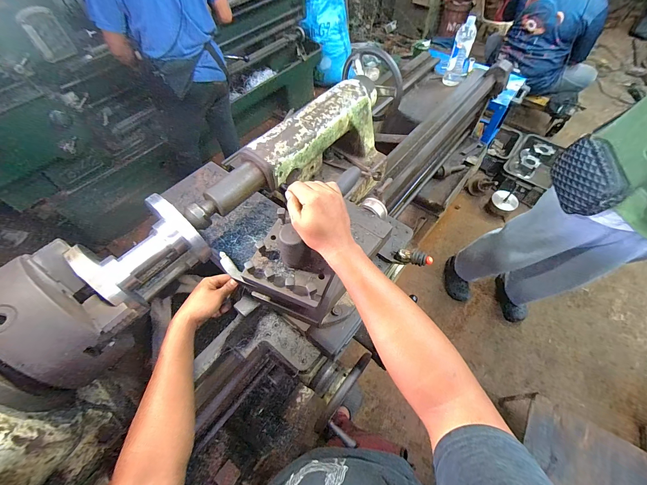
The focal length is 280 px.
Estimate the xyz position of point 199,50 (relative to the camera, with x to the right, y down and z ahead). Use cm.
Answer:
(-54.3, -84.1, 122.2)

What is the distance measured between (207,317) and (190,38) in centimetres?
121.7

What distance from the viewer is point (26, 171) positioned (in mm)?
1340

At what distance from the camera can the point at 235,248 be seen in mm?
690

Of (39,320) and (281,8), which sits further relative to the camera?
(281,8)

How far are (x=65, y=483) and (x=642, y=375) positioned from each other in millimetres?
2246

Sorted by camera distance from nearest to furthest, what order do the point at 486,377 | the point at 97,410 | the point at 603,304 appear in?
the point at 97,410 < the point at 486,377 < the point at 603,304

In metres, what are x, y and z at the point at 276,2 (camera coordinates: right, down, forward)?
(-0.338, -1.719, 2.006)

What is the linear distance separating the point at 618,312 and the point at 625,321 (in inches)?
2.14

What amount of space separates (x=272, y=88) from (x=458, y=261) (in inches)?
72.29

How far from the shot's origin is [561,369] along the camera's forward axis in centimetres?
143.4

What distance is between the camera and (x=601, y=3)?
1.72 metres

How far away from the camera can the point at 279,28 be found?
2.12 metres

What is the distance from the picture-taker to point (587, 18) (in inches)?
69.90

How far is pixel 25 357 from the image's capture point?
40.7 cm

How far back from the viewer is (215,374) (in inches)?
25.12

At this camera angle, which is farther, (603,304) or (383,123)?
(603,304)

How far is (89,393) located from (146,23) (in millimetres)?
1264

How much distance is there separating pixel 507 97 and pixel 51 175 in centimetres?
248.3

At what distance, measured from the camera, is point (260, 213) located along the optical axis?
776 mm

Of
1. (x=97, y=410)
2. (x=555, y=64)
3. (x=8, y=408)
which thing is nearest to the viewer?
(x=8, y=408)

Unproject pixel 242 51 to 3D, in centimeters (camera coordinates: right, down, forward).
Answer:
(-57.1, -135.5, 198.2)
